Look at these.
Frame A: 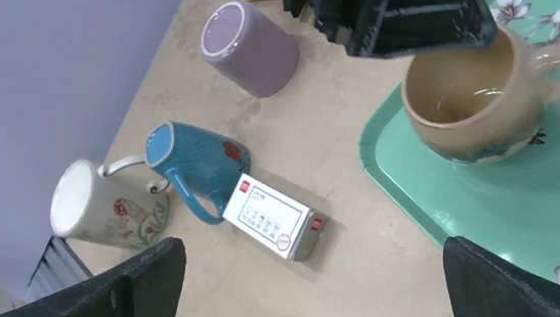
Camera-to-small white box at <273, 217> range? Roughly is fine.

0.45 meters.

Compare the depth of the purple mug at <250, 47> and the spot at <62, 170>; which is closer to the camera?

The purple mug at <250, 47>.

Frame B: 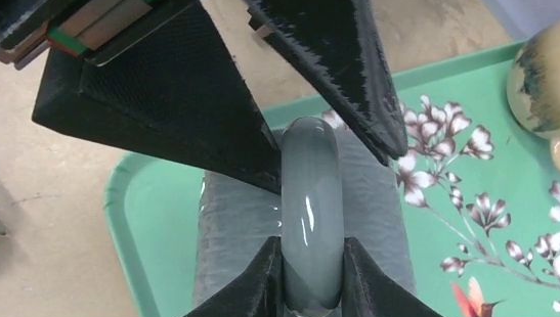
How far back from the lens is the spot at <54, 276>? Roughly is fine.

0.30 meters.

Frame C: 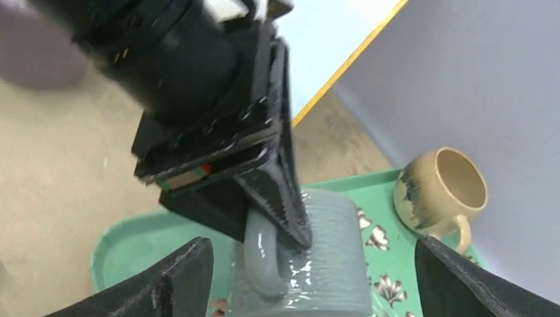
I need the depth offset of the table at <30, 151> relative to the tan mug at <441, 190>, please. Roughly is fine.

-0.08 meters.

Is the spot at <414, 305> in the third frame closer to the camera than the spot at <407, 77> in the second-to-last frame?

No.

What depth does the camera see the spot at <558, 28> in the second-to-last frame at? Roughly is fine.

0.34 meters.

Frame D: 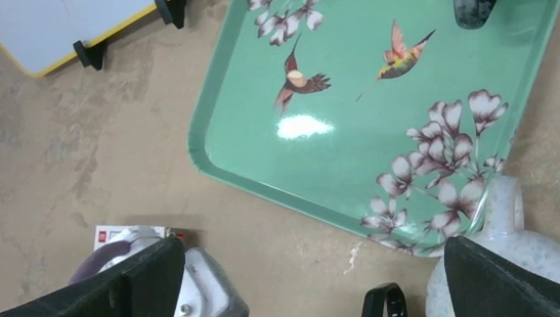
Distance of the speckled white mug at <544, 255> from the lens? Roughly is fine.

0.22 meters.

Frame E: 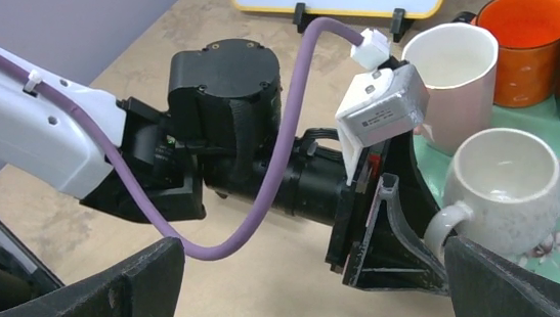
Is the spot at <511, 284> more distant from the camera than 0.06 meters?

Yes.

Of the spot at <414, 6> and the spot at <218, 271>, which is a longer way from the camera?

The spot at <414, 6>.

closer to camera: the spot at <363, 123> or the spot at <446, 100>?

The spot at <363, 123>.

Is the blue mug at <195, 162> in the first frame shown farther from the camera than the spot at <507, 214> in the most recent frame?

Yes.

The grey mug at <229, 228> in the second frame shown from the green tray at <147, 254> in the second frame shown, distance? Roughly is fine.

0.17 meters.

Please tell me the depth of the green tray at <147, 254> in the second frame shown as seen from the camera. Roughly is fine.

0.31 meters.

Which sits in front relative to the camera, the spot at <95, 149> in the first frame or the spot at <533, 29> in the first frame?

The spot at <533, 29> in the first frame.

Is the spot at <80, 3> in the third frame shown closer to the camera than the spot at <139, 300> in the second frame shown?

Yes.

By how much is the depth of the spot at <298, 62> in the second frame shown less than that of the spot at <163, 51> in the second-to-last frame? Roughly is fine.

0.45 meters.

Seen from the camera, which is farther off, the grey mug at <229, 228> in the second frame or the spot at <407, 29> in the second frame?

The spot at <407, 29> in the second frame.

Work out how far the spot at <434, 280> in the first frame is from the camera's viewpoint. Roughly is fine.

0.36 meters.

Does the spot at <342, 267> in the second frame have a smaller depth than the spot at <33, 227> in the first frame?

Yes.

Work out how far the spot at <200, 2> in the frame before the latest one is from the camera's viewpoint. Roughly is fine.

0.53 meters.

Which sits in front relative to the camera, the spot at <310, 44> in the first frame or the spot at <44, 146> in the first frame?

The spot at <310, 44> in the first frame.

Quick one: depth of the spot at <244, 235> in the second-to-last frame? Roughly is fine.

0.43 meters.

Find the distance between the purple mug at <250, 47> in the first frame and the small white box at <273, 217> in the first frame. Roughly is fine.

0.19 meters.

